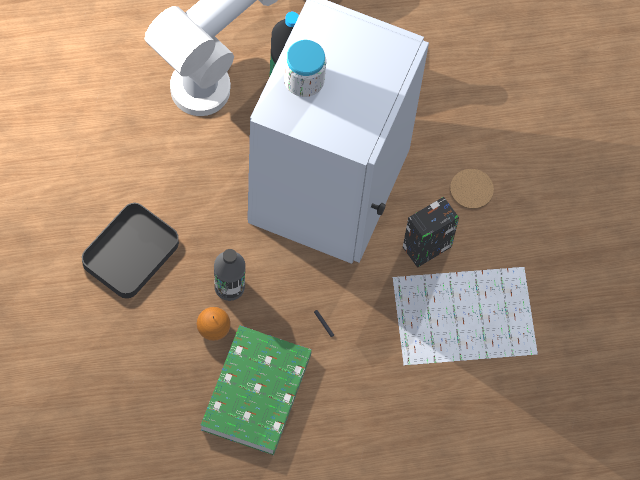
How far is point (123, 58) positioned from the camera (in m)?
4.876

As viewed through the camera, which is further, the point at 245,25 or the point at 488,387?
the point at 245,25

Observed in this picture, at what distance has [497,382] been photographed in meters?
4.589

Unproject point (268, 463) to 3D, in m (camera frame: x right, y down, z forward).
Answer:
(-0.110, 0.477, 4.492)

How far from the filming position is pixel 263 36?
491.6 cm

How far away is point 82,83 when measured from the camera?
4845 mm

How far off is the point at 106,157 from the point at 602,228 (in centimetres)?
113.4

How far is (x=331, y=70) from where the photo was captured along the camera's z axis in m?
4.320

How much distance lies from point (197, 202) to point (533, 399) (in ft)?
2.858

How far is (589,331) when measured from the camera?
4647mm

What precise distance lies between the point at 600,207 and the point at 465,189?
0.309 meters

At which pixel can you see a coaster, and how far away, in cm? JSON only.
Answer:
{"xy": [472, 188], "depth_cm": 477.4}

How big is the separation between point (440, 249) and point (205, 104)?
0.634m

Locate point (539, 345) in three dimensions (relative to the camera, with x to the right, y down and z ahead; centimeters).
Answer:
(48.3, 23.2, 462.9)

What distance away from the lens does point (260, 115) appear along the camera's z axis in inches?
168.15

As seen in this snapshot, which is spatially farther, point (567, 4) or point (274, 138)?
point (567, 4)

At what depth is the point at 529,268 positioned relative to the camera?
15.430 ft
